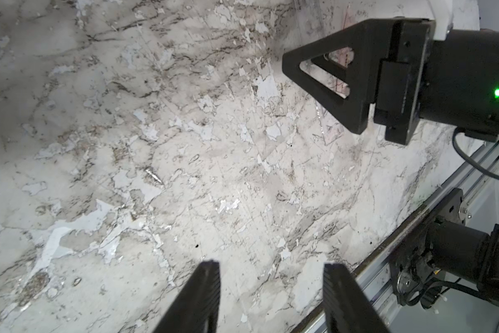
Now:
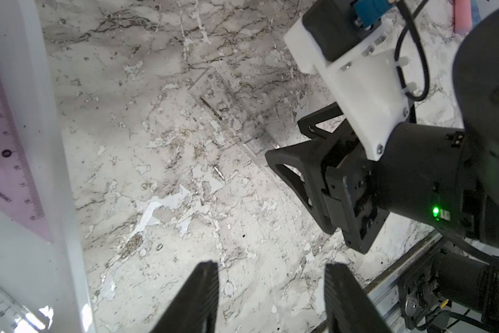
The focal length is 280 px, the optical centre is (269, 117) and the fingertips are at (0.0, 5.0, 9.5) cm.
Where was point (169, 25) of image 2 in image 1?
out of view
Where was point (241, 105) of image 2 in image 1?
[177, 85]
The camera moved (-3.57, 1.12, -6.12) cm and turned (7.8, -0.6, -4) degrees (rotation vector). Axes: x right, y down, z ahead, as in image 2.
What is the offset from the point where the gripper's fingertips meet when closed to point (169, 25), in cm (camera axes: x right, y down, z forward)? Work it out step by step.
Match in image 1: out of view, so can't triangulate
Estimated depth ≈ 22.5 cm
Right of the camera ≈ -8.1 cm
Down from the camera ≈ -6.9 cm
Offset = (right, down, depth) - fingertips = (-8.1, -6.9, 22.5) - (0.0, 5.0, 9.5) = (-8.1, -11.9, 13.0) cm
Between the fingers? no
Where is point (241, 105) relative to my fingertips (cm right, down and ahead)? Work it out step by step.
Match in image 1: (177, 85)
Lens distortion: small
Without the rotation = (177, 85) rotated by (-7.8, 0.6, 4) degrees = (182, 117)
Disparity in x = 182 - 241 = -59 px
Pixels from centre = 182 - 269 = -87 px
Depth = (focal length · move right - pixels from centre · move ahead) / disparity = (280 · (-3.57) - (-87) · (-6.12)) / (-59) = (-999.6 - 532.44) / (-59) = -1532.04 / (-59) = 26.0 cm
Right of the camera ≈ -2.7 cm
Down from the camera ≈ -1.0 cm
Offset = (right, down, depth) - fingertips = (-2.7, -1.0, 26.0) - (0.0, 5.0, 9.5) = (-2.7, -6.0, 16.5) cm
Between the fingers? no
